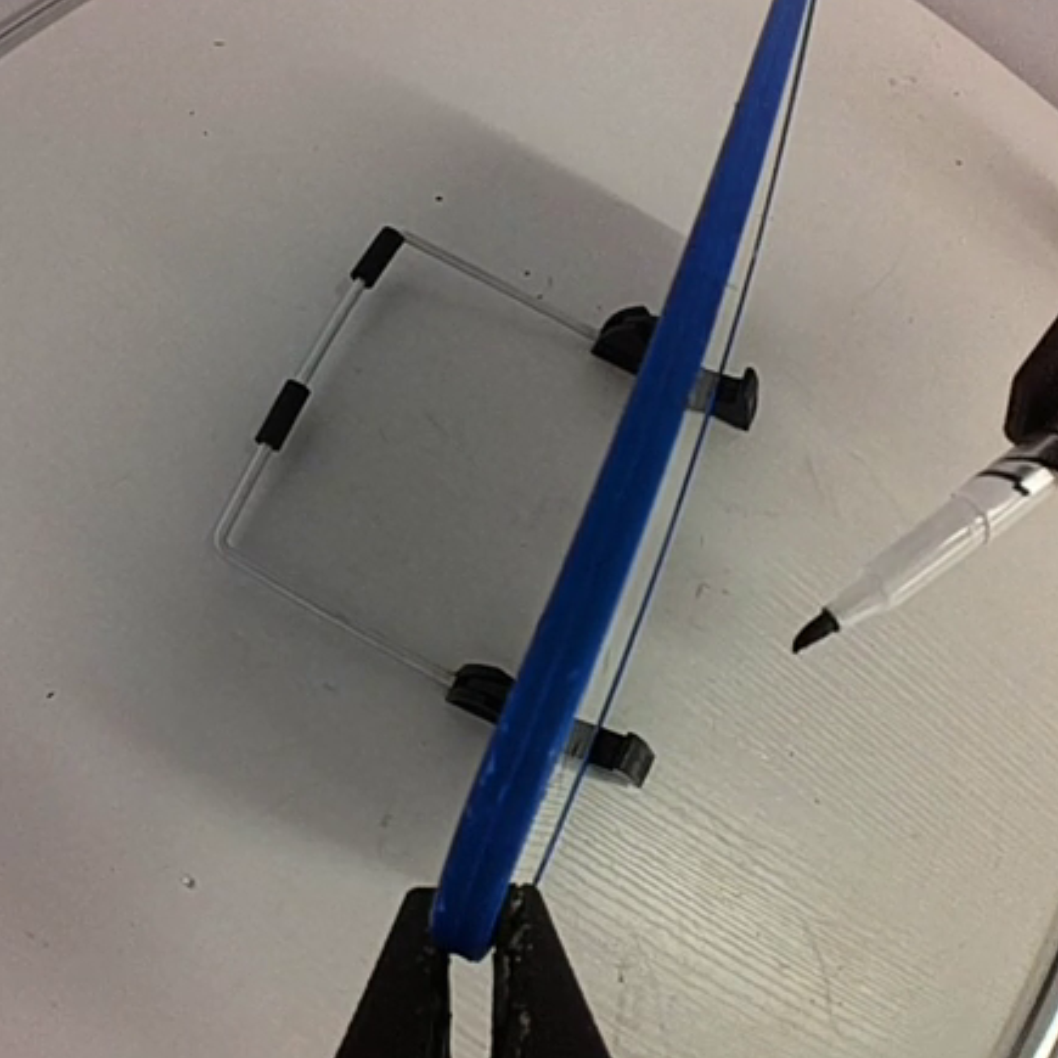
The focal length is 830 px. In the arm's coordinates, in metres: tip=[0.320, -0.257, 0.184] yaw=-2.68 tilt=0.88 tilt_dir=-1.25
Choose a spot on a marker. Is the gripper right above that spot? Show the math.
Marker: at (1017, 482)
Spot straight below the gripper: (399, 868)
Error right in the image ≈ 0.083 m
Error up in the image ≈ 0.056 m
Image right, in the arm's axes = (cos(yaw), sin(yaw)) = (cos(-2.68), sin(-2.68)) = (-0.895, -0.445)
Image up, in the arm's axes = (-sin(yaw), cos(yaw)) = (0.445, -0.895)
Move = error right · image right + error up · image up = 0.083 · (-0.895, -0.445) + 0.056 · (0.445, -0.895) = (-0.049, -0.087) m
Target = tip + move = (0.320, -0.257) + (-0.049, -0.087) = (0.271, -0.344) m
Length of the move = √((-0.049)² + (-0.087)²) = 0.100 m
Lined up (within 0.02 m)? 0.100 ≥ 0.02, so no
